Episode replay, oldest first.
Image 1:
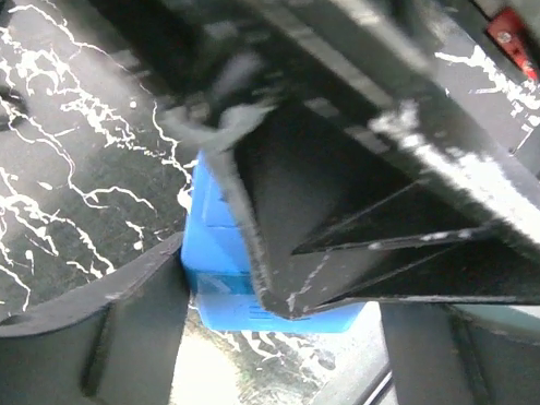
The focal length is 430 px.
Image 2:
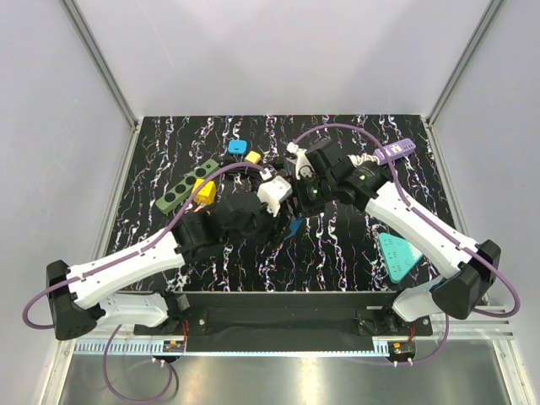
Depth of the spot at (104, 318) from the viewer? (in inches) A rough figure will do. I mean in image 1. approx. 3 in
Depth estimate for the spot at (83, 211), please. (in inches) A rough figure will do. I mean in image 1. approx. 15 in
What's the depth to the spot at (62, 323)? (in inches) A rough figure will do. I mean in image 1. approx. 3 in
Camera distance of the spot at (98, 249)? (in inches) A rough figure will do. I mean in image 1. approx. 14 in
